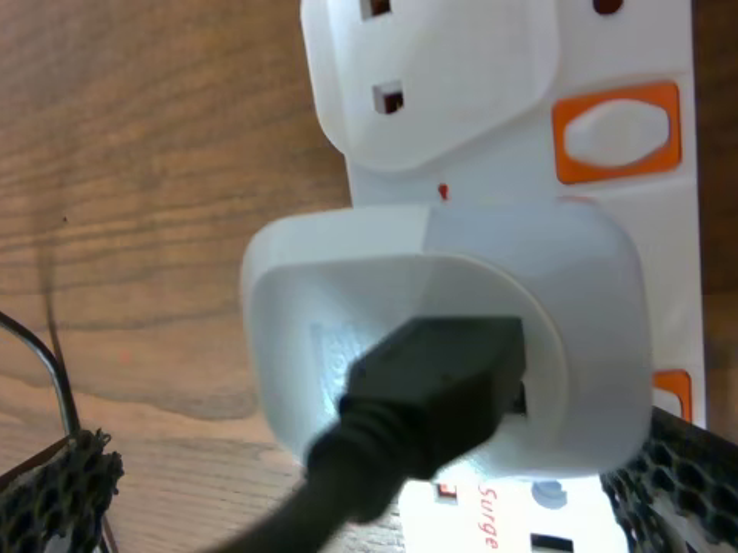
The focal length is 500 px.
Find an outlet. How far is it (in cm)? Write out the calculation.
Location: (431, 68)
Edges: (314, 86), (549, 86)
Span in pixels = 549 - 314 = 235 px
Physical span ≈ 4.6 cm
Depth = focal length · physical span / span in pixels = 500 · 4.6 / 235 = 9.8 cm
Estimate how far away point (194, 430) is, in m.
0.184
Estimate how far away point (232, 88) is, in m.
0.145
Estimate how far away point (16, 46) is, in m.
0.179
